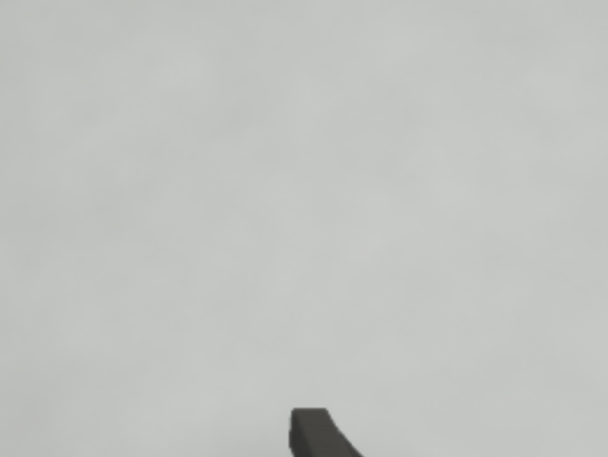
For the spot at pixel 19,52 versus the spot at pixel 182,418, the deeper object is the spot at pixel 19,52.
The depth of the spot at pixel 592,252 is 0.42 metres.
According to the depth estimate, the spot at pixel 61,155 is 0.49 metres from the camera.
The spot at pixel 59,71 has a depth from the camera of 0.52 metres.
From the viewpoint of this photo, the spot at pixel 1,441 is 0.42 metres away.
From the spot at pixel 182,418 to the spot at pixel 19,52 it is 0.24 metres.
